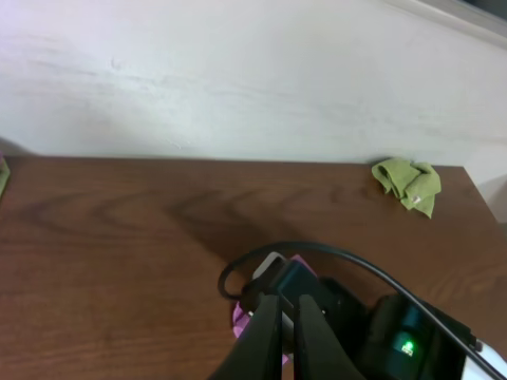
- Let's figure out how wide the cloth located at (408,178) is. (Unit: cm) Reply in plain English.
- The span of the cloth located at (408,178) from edge to edge is 9.8 cm.
